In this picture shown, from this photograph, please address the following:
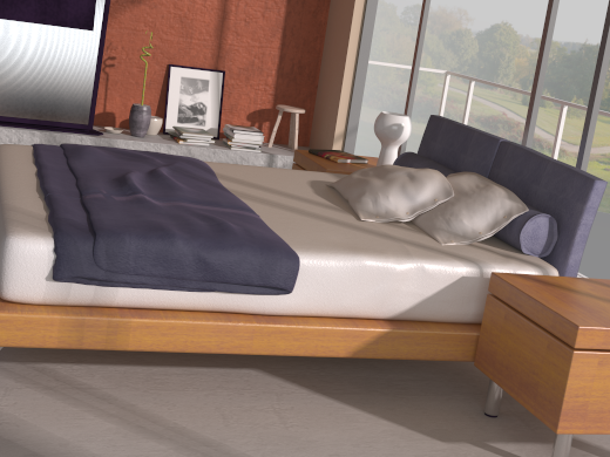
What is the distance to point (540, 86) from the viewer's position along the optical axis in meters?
5.55

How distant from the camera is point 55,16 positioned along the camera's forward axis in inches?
293

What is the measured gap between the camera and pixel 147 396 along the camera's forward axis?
3794 millimetres

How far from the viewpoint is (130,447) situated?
11.1ft

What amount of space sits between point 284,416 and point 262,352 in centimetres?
25

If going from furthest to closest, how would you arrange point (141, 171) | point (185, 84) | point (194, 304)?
point (185, 84) > point (141, 171) > point (194, 304)

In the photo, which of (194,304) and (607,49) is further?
(607,49)

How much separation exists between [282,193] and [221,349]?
1299mm

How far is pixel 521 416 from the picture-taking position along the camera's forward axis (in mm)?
4147

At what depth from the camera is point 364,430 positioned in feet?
12.4

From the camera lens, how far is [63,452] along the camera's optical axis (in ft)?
10.7

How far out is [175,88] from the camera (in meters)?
8.24

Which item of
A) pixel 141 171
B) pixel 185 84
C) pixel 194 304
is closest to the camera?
pixel 194 304

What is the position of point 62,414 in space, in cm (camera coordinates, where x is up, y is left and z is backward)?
(-63, 82, -354)

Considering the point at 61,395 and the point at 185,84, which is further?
the point at 185,84

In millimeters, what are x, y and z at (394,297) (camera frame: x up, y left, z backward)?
(-266, -348, -4038)

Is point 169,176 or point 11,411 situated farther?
point 169,176

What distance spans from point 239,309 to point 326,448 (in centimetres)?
62

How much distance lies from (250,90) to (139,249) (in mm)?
4963

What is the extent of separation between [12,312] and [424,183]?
2.00m

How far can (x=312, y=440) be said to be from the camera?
11.9ft

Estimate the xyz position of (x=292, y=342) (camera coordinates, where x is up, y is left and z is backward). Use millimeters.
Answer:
(-426, 46, -3888)

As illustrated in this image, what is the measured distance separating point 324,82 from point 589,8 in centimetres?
1665
